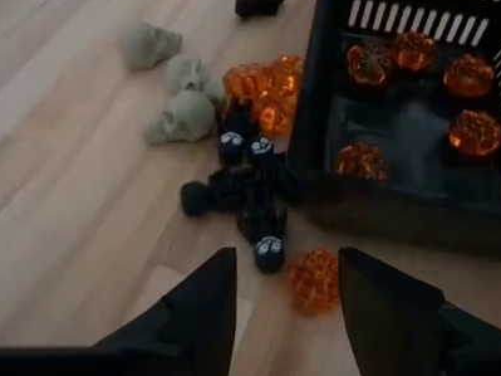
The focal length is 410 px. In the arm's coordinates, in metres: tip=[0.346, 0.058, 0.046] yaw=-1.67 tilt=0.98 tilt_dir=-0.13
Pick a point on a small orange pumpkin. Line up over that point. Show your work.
Small orange pumpkin: pixel (314, 281)
Spot straight below the gripper: (282, 329)
Gap right in the picture ≈ 0.012 m
Gap up in the picture ≈ 0.016 m
Picture right, in the arm's axes = (cos(yaw), sin(yaw)) = (cos(-1.67), sin(-1.67)) = (-0.099, -0.995)
Picture up, in the arm's axes = (-sin(yaw), cos(yaw)) = (0.995, -0.099)
Move = gap right * picture right + gap up * picture up = 0.012 * (-0.099, -0.995) + 0.016 * (0.995, -0.099) = (0.015, -0.014) m
Goal = tip + move = (0.346, 0.058) + (0.015, -0.014) = (0.361, 0.044) m
Length of the move = sqrt(0.015^2 + (-0.014)^2) = 0.021 m
Lined up already (within 0.02 m)? 0.021 >= 0.02, so no
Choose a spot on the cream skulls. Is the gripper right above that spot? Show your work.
Cream skulls: pixel (175, 101)
Spot straight below the gripper: (282, 329)
Gap right in the picture ≈ -0.048 m
Gap up in the picture ≈ 0.095 m
Picture right, in the arm's axes = (cos(yaw), sin(yaw)) = (cos(-1.67), sin(-1.67)) = (-0.099, -0.995)
Picture up, in the arm's axes = (-sin(yaw), cos(yaw)) = (0.995, -0.099)
Move = gap right * picture right + gap up * picture up = -0.048 * (-0.099, -0.995) + 0.095 * (0.995, -0.099) = (0.099, 0.038) m
Goal = tip + move = (0.346, 0.058) + (0.099, 0.038) = (0.445, 0.096) m
Length of the move = sqrt(0.099^2 + 0.038^2) = 0.106 m
Lined up (within 0.02 m)? 0.106 >= 0.02, so no
